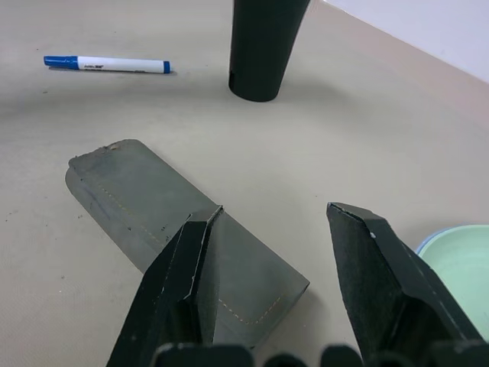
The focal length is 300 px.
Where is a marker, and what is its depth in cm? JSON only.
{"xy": [77, 63], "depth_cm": 30.0}
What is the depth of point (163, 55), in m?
0.351
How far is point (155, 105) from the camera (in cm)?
28.2
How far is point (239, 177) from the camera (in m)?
0.234
